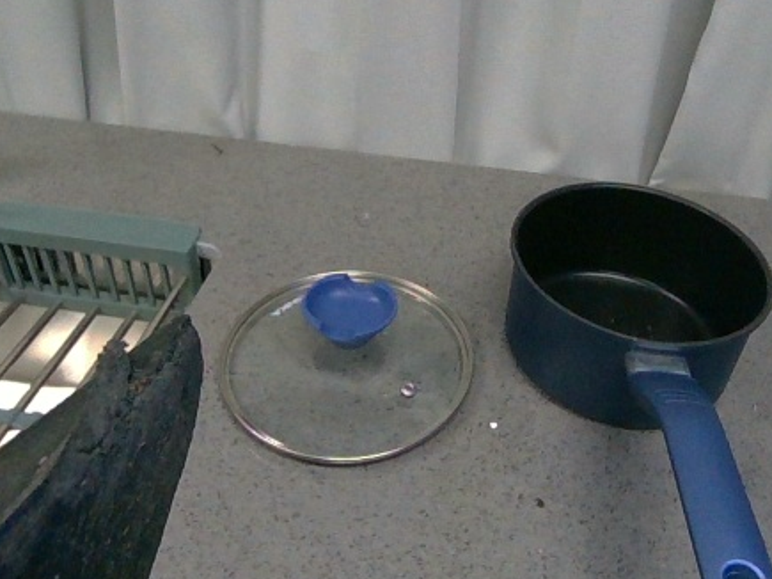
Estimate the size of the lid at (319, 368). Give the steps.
True span ≈ 16.5 cm
Edge pixels: (222, 368), (471, 368)
Apparent span = 471 − 222 = 249 px
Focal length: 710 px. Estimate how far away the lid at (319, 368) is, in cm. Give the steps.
Distance = focal length × true span ÷ apparent span = 710 × 16.5 ÷ 249 = 47.0 cm
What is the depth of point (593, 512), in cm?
39.5
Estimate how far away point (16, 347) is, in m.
0.559
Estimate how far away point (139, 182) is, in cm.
66.0
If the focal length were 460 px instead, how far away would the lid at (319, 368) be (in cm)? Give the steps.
Distance = focal length × true span ÷ apparent span = 460 × 16.5 ÷ 249 = 30.5 cm
